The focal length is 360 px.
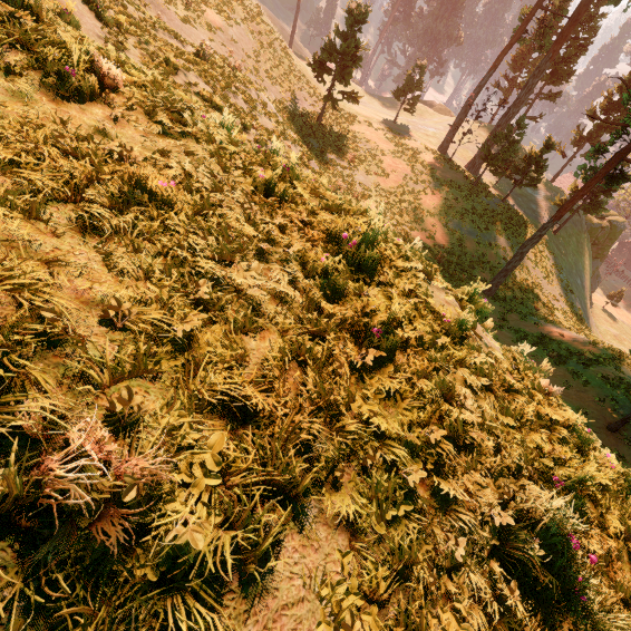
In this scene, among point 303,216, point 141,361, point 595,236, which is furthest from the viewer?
point 595,236

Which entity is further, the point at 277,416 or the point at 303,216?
the point at 303,216

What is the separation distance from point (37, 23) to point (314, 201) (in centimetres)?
305

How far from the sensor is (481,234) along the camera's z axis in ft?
92.0

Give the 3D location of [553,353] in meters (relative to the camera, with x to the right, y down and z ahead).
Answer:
(12.86, 2.06, 18.79)

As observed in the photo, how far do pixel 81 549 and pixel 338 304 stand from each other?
7.35ft

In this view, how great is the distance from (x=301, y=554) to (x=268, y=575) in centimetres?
20

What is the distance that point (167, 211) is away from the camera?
2.46m

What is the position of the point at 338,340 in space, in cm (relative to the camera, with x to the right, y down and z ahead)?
(17, 18, 260)

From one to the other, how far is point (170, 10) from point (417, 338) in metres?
25.2

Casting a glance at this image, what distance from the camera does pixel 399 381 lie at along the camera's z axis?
2743 mm

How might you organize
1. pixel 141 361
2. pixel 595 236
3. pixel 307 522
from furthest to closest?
pixel 595 236 → pixel 307 522 → pixel 141 361

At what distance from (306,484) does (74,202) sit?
6.85 ft

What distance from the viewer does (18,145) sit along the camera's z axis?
2.13 metres

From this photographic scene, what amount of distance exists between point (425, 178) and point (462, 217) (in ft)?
15.6

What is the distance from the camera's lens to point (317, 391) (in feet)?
7.02

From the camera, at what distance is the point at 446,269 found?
940 inches

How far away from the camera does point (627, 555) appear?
3.39 m

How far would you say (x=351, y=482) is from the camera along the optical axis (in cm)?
207

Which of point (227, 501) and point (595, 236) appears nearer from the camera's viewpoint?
point (227, 501)

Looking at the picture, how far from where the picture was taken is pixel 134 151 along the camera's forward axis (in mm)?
2925

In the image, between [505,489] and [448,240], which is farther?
[448,240]

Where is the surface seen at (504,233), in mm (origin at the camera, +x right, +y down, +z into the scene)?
(15883, -6894, 29173)
